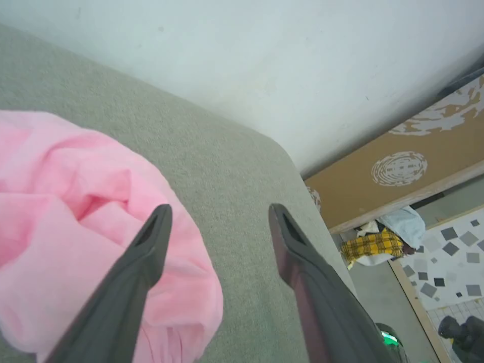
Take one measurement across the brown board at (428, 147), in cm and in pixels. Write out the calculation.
True span ≈ 28.4 cm
Edge pixels: (410, 117), (452, 187)
Apparent span = √((452 - 410)² + (187 - 117)²) = 82 px
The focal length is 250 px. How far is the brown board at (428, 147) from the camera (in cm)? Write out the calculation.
Depth = focal length × true span / apparent span = 250 × 28.4 / 82 = 86.6 cm
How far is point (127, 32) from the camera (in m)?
0.438
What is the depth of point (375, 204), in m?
0.894
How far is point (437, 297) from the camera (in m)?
1.286
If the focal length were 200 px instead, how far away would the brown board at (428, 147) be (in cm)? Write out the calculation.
Depth = focal length × true span / apparent span = 200 × 28.4 / 82 = 69.3 cm
